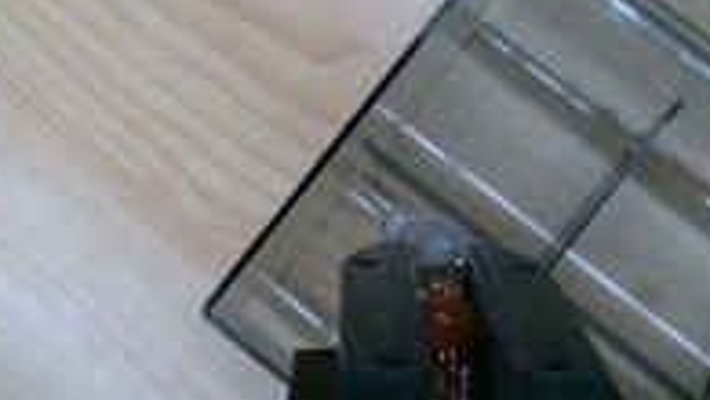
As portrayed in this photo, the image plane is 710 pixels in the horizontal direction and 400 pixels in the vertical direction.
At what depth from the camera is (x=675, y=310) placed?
22.5cm

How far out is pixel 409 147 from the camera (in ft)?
0.78

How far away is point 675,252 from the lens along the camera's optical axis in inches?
8.95

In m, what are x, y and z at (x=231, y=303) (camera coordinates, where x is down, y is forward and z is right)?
(0.032, 0.239, -0.037)

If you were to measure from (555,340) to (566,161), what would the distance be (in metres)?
0.16

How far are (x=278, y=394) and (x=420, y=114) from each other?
0.09 m

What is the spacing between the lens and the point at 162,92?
9.86 inches

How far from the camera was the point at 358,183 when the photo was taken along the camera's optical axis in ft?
0.78

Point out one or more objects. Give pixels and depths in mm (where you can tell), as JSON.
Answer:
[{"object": "box", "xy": [689, 212], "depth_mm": 228}, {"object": "beaded chain", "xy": [442, 325]}]

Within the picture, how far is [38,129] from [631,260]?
18.6 centimetres

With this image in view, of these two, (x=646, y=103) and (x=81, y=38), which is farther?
(x=81, y=38)

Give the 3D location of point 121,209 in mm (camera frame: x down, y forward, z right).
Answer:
(3, 247, -72)

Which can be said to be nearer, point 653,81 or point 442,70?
point 653,81

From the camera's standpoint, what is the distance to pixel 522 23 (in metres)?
0.24

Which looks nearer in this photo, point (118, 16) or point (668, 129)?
point (668, 129)

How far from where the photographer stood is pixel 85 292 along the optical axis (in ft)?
0.80

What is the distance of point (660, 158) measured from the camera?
23.0 centimetres

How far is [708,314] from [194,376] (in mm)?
153
